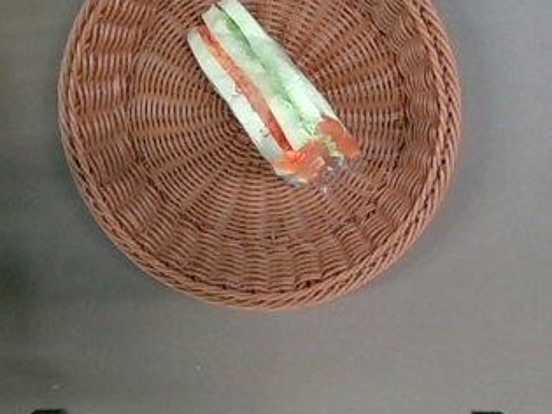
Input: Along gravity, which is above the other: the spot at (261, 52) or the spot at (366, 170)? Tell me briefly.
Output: The one that's higher is the spot at (261, 52).
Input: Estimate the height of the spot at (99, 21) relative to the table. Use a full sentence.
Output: Relative to the table, the height of the spot at (99, 21) is 46 mm.
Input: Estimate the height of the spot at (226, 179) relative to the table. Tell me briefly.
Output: The spot at (226, 179) is 15 mm above the table.
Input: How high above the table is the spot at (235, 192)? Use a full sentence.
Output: Measured up from the table, the spot at (235, 192) is at 16 mm.
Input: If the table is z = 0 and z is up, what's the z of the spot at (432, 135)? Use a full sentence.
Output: Measured up from the table, the spot at (432, 135) is at 50 mm.
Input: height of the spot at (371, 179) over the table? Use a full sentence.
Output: Measured up from the table, the spot at (371, 179) is at 16 mm.
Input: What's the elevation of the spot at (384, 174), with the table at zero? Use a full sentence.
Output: Relative to the table, the height of the spot at (384, 174) is 16 mm.
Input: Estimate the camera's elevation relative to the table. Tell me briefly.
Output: The lens's height over the table is 540 mm.
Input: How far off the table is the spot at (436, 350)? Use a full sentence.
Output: Relative to the table, the height of the spot at (436, 350) is 0 mm.
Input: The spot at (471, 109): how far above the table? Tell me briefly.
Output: The spot at (471, 109) is 0 mm above the table.
